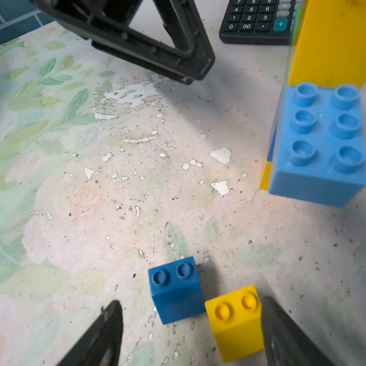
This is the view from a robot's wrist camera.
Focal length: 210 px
In this picture, how far from the camera is the loose blue brick seen at x=176, y=290 in inches? Round it. Answer in JSON.
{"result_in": 5}

